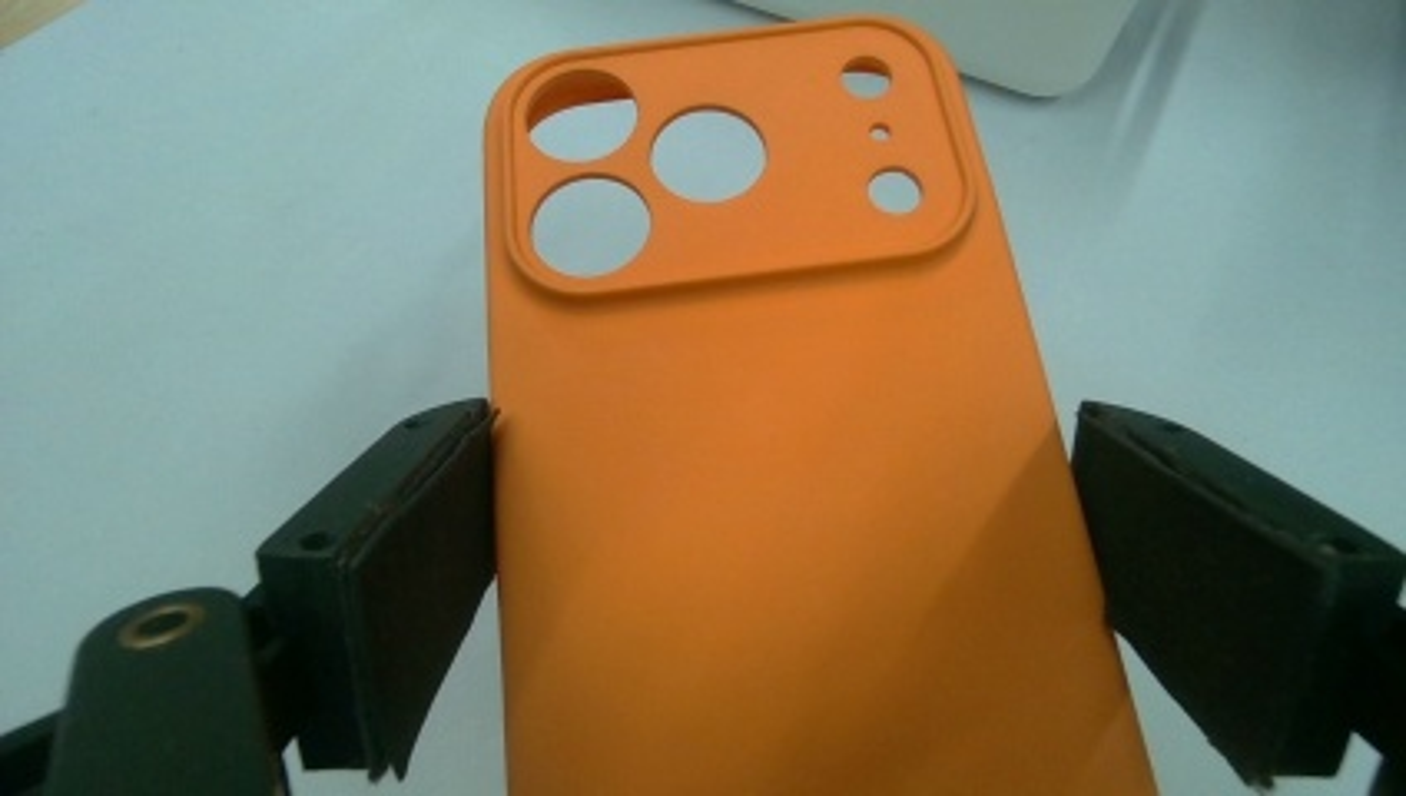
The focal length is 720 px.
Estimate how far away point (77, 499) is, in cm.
18.4
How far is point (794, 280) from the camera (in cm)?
8.7
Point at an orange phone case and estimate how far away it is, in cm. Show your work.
Location: (797, 575)
Edge pixels: (499, 429), (1049, 404)
Apparent span = √((1049 - 499)² + (429 - 404)²) = 551 px
Physical span ≈ 6.4 cm
Depth = focal length · physical span / apparent span = 720 · 6.4 / 551 = 8.4 cm
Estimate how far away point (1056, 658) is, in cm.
7.5
